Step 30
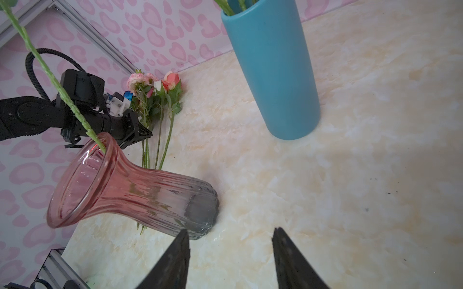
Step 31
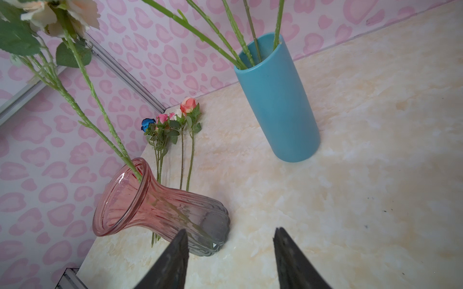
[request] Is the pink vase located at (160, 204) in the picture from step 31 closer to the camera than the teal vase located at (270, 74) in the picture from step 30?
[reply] no
